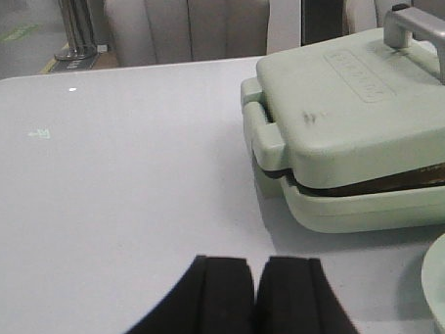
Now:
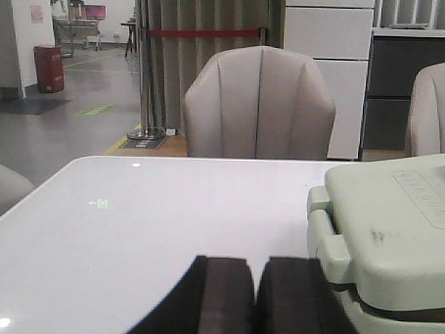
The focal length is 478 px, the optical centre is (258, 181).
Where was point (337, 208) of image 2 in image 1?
[270, 97]
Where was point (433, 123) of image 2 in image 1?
[369, 5]
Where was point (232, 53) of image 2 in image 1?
out of view
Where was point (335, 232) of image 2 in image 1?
[269, 121]
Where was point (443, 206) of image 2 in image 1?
[374, 80]
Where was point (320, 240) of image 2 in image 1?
[254, 131]
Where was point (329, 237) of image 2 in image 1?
[262, 126]
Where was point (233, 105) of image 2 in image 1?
[160, 8]
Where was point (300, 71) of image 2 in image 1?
out of view
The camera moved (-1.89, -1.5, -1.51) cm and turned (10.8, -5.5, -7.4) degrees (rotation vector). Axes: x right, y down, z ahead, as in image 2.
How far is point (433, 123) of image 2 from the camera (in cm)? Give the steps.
Same point in image 1: (369, 5)
Lens distortion: small
With the camera's turn undone = (369, 5) rotated by (-10.8, 5.5, 7.4) degrees = (428, 116)
Parallax in y = 116 - 123 = -7 px, too small to triangulate
Estimated depth ≈ 133.4 cm
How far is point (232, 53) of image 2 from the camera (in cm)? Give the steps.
Same point in image 1: out of view, so can't triangulate
Estimated depth ≈ 164.3 cm
